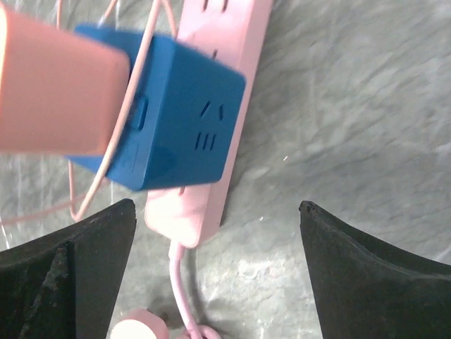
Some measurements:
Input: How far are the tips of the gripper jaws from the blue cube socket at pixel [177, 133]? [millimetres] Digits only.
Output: 40
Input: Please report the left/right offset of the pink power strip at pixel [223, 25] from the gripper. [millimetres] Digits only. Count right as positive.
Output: 3
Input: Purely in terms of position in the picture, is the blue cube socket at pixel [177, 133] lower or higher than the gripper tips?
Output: higher
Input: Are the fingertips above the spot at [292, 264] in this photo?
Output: yes
